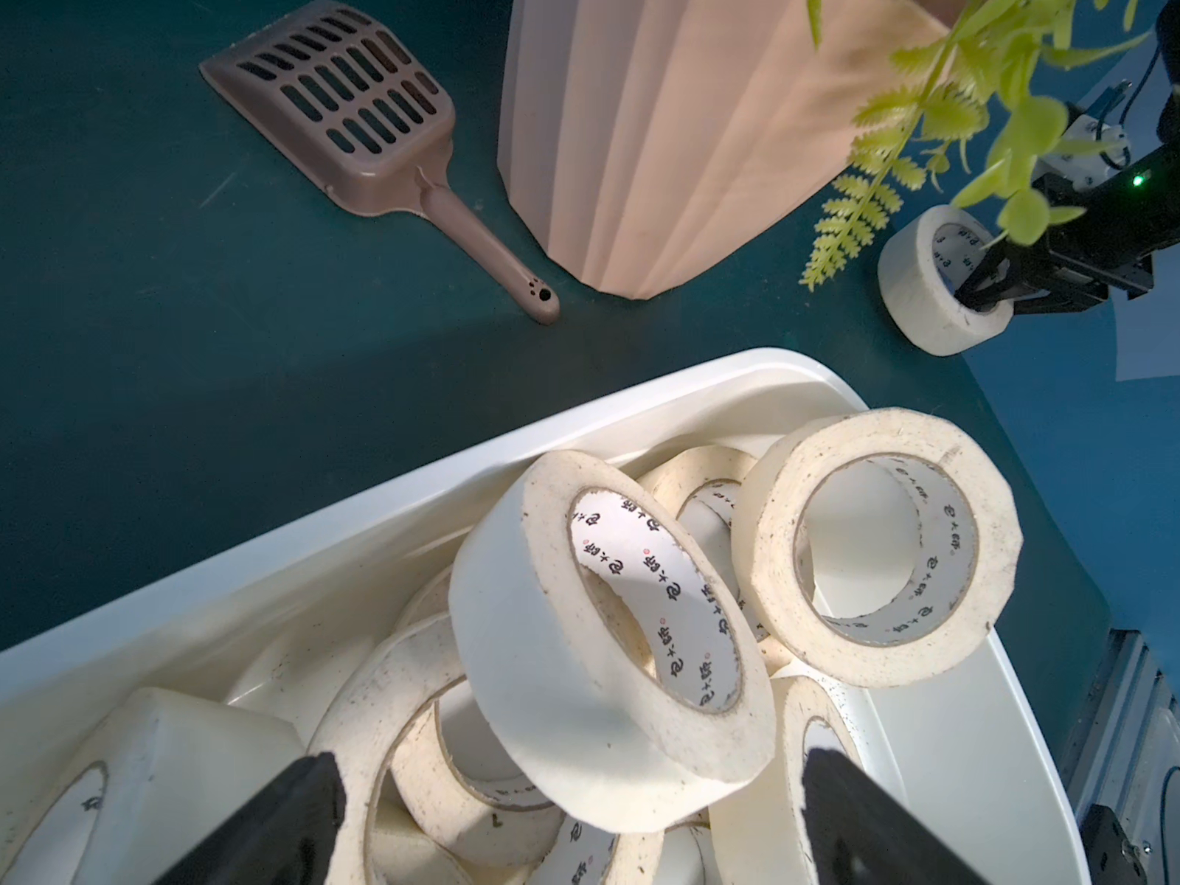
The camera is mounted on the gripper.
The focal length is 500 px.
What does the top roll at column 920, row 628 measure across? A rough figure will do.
0.12 metres
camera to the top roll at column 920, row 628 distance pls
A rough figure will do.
0.22 metres
